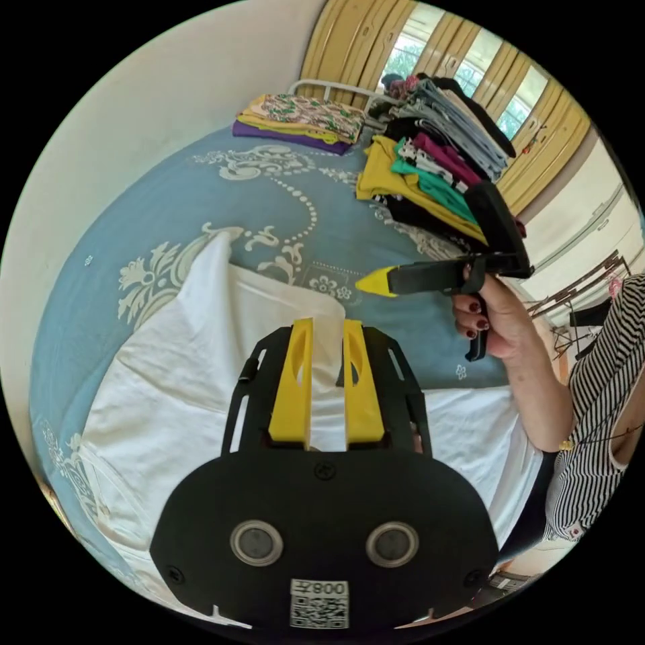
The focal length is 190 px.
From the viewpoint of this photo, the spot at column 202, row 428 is 19.9 cm away.
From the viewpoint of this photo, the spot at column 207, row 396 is 21.4 cm away.
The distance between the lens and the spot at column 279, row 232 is 34.2 cm.
